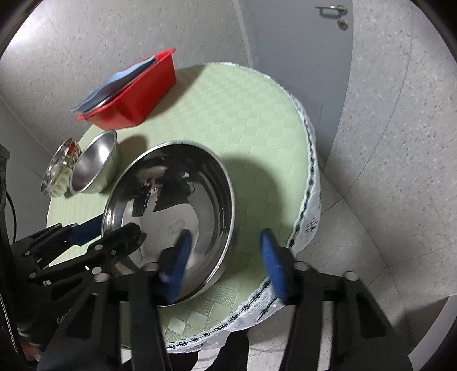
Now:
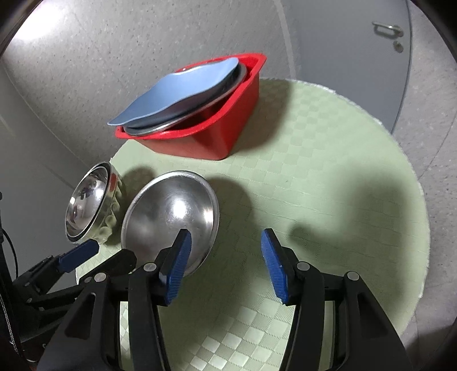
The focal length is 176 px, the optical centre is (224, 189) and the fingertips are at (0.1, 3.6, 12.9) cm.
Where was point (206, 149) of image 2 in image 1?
[126, 118]
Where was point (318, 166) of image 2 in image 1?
[200, 121]
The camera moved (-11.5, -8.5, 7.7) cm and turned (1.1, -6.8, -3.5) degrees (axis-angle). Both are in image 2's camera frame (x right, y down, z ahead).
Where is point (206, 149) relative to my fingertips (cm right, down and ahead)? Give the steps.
Same point in image 1: (126, 118)
Lens distortion: too large to triangulate
Depth by eye ≈ 20.7 cm
Right of the camera = (x - centre x) · depth / focal length = (206 - 224) · 20.7 / 176 = -2.1 cm
Down from the camera = (y - centre y) · depth / focal length = (149 - 189) · 20.7 / 176 = -4.7 cm
Offset = (right, down, depth) - fingertips = (-2.1, -4.7, 20.7) - (0.1, 3.6, 12.9) = (-2.2, -8.3, 7.8) cm
Would the fingertips close on that exact spot? no
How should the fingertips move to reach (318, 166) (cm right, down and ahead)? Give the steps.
Same point in image 1: (200, 121)
Lens distortion: too large to triangulate
Depth by eye ≈ 18.1 cm
Right of the camera ≈ 10.9 cm
Down from the camera ≈ -2.6 cm
Offset = (right, down, depth) - fingertips = (10.9, -2.6, 18.1) - (0.1, 3.6, 12.9) = (10.8, -6.2, 5.2) cm
Would the fingertips close on that exact spot? no
